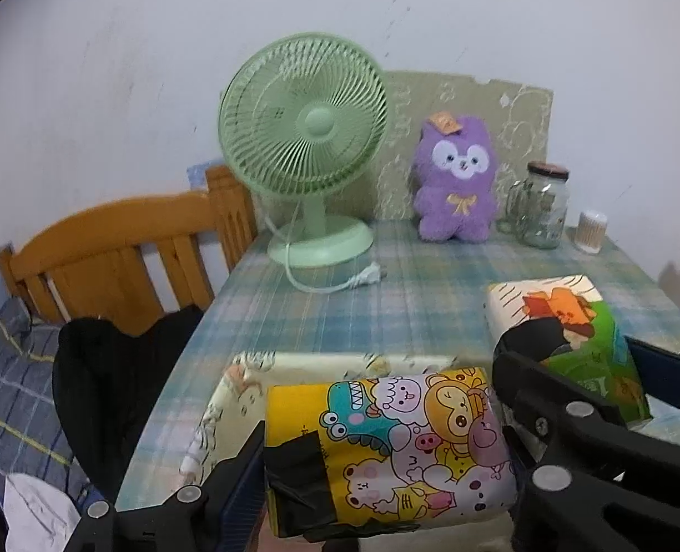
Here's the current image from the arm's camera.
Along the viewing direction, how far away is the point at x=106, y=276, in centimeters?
71.3
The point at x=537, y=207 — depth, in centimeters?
48.2
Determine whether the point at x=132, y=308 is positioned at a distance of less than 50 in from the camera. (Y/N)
Y
